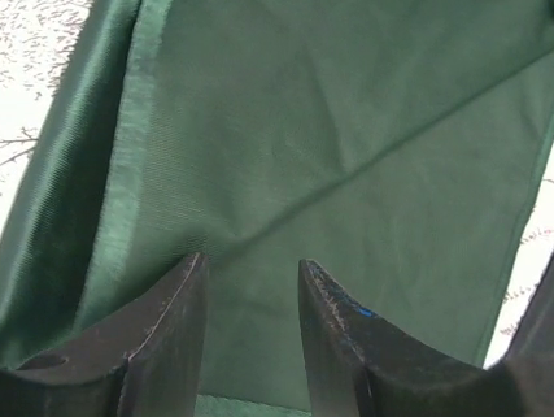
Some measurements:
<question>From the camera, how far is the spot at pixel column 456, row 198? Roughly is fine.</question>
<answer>10 inches.</answer>
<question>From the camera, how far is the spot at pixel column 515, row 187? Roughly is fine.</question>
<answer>11 inches.</answer>
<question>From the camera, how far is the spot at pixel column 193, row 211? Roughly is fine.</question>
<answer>7 inches.</answer>
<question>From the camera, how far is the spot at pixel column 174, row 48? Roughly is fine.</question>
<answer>6 inches.</answer>
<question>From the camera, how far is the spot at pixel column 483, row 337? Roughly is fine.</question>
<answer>11 inches.</answer>
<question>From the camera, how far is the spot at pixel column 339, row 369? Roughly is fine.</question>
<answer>3 inches.</answer>
